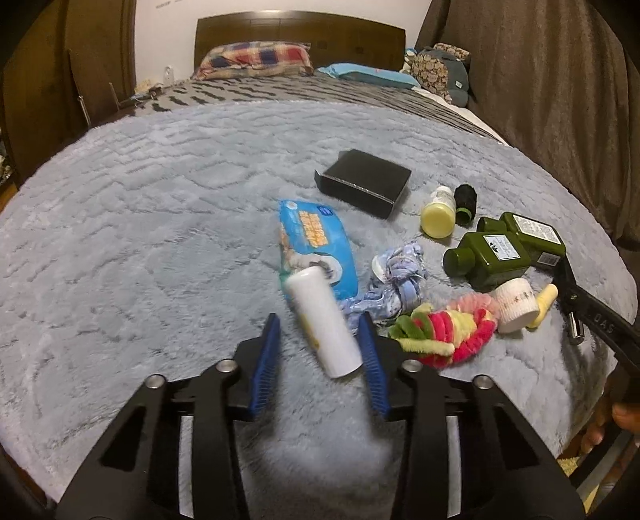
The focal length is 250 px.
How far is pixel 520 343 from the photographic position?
0.124 metres

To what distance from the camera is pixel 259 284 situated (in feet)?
0.495

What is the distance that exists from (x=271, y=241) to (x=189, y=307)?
0.077 metres

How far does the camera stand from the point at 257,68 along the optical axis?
0.995m

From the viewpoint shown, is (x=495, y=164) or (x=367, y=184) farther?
(x=495, y=164)

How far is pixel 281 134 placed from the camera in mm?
337

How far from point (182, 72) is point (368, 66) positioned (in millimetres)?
1330

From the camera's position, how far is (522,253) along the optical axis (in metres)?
0.154

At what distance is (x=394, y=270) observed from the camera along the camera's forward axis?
0.450 ft

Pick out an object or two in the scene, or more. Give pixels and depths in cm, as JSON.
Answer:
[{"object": "blue pillow", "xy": [368, 74], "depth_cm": 108.0}, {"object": "plaid pillow", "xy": [256, 58], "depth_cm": 97.1}, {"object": "crumpled pale-blue wrapper", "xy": [400, 276], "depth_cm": 13.2}, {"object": "small white jar", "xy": [516, 304], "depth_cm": 11.3}]

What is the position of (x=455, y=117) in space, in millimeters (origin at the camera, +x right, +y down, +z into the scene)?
(571, -591, 804)

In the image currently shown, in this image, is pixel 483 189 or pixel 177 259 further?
pixel 483 189

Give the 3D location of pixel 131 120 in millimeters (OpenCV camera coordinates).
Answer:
(-480, -349, 413)

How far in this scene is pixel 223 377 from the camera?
7.0 centimetres

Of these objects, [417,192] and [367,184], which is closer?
[367,184]

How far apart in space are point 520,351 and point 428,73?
1.731 m

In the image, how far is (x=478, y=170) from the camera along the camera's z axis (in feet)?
1.126

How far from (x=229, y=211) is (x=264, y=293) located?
3.60 inches
